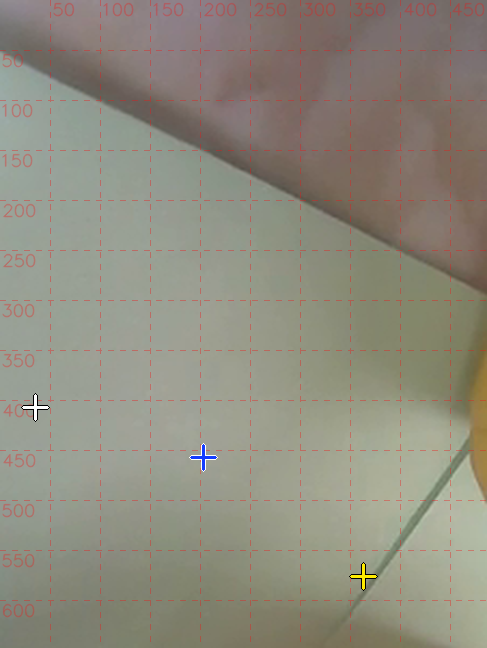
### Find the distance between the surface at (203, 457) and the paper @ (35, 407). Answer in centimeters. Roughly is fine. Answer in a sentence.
From the surface at (203, 457) to the paper @ (35, 407) it is 2 cm.

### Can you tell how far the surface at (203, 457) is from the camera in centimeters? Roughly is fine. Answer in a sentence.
Looking through the camera, the surface at (203, 457) is about 9 cm away.

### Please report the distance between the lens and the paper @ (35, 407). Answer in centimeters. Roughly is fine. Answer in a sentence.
The camera is separated from the paper @ (35, 407) by 9 cm.

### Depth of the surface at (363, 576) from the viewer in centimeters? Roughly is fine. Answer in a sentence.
Relative to the camera, the surface at (363, 576) sits at a depth of 10 cm.

